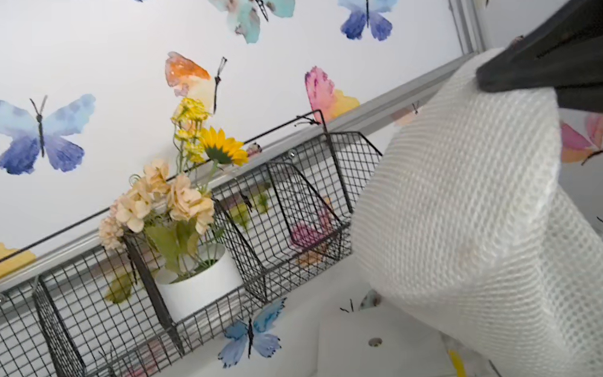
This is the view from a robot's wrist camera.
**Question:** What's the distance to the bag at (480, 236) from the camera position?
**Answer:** Roughly 7 in

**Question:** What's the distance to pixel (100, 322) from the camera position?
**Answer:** Roughly 20 in

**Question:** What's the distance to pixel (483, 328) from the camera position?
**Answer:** Roughly 8 in

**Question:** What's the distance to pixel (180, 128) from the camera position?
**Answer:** Roughly 19 in

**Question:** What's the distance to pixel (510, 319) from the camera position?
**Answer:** Roughly 8 in

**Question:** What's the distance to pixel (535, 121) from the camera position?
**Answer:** Roughly 8 in

